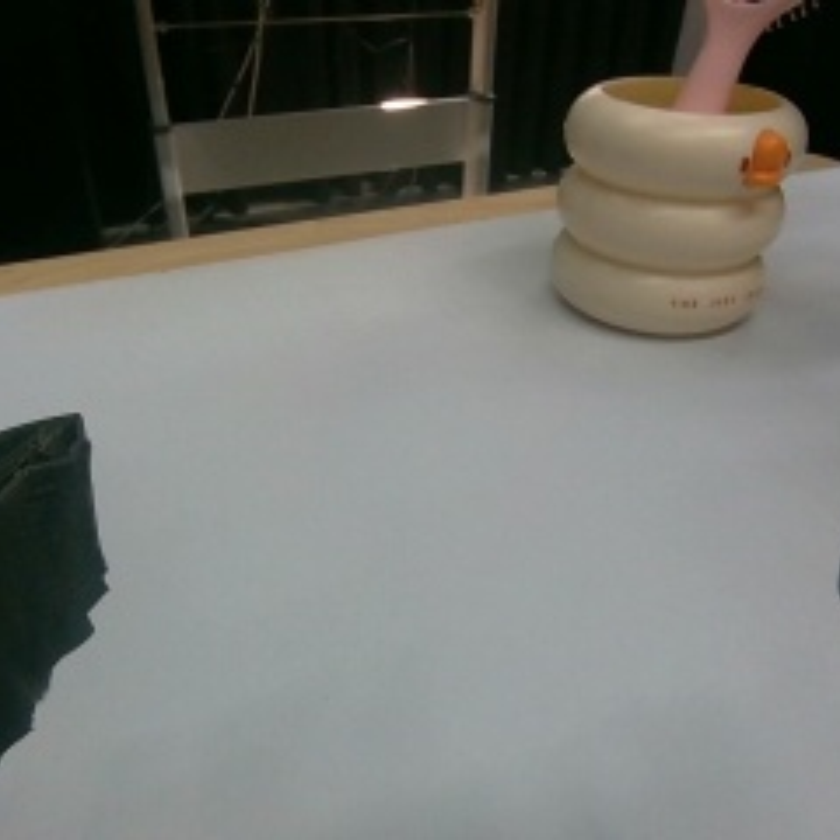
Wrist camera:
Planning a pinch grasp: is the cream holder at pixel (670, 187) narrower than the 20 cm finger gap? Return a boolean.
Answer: True
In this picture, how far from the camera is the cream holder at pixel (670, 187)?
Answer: 312 mm.
